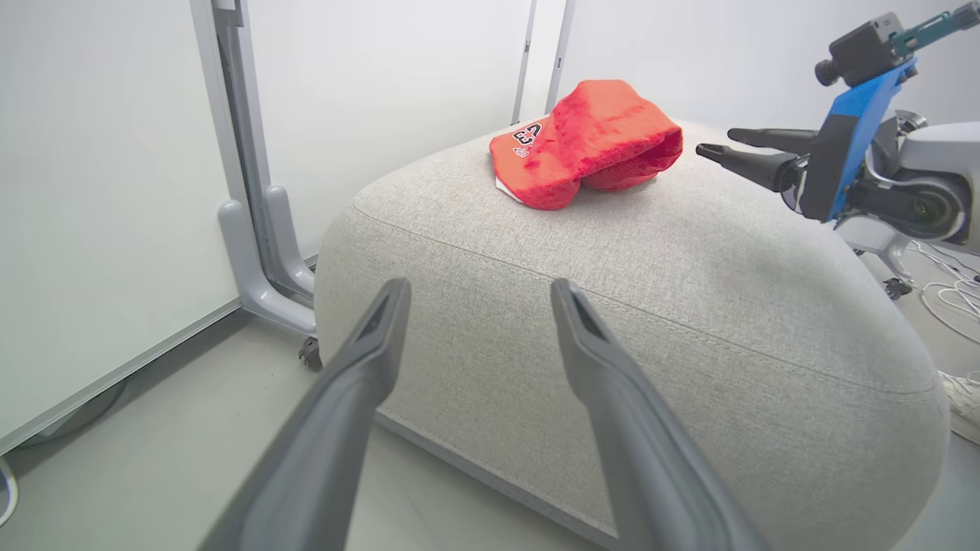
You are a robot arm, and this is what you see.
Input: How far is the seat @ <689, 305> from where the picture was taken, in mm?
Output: 264 mm.
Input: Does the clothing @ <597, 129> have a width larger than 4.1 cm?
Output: Yes.
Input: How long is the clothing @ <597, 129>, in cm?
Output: 16.6 cm.
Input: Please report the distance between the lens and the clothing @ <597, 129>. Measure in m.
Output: 0.315 m.
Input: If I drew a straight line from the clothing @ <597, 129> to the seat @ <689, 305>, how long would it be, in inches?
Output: 6.3 in.
